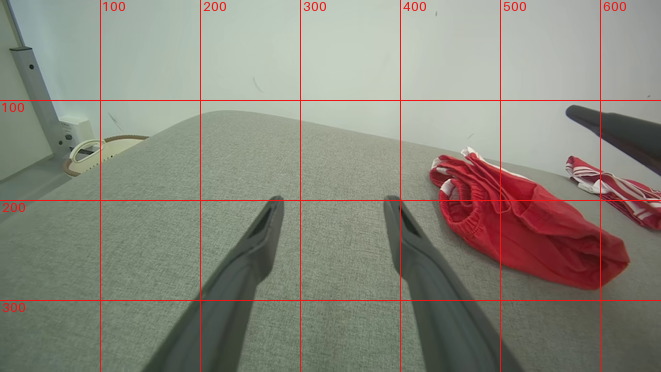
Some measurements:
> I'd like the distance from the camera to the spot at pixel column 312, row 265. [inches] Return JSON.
{"result_in": 7.9}
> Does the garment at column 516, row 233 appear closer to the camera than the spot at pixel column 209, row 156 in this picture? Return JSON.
{"result": true}
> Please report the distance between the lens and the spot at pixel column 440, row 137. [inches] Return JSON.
{"result_in": 24.3}
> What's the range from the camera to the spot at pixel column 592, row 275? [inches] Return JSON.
{"result_in": 8.5}
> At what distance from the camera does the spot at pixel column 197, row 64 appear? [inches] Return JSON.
{"result_in": 23.5}
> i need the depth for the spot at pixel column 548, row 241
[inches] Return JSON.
{"result_in": 8.5}
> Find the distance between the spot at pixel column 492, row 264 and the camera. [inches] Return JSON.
{"result_in": 8.8}
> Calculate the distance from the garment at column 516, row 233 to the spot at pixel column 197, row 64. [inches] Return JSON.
{"result_in": 27.4}
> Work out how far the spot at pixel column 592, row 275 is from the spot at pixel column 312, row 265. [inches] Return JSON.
{"result_in": 10.0}
